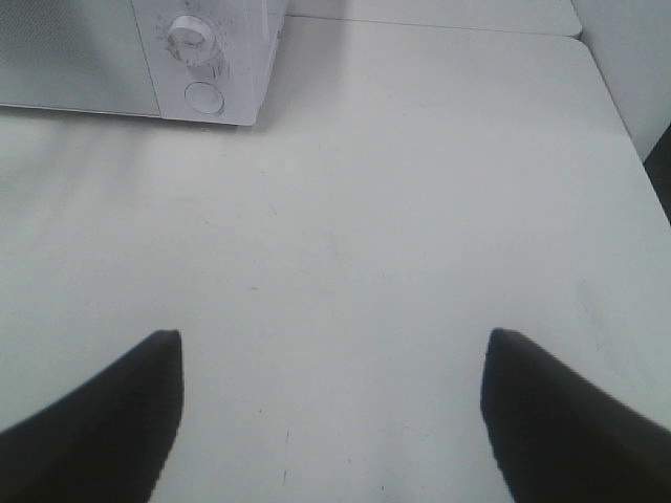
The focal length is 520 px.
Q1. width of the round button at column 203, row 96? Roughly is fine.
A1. 3 cm

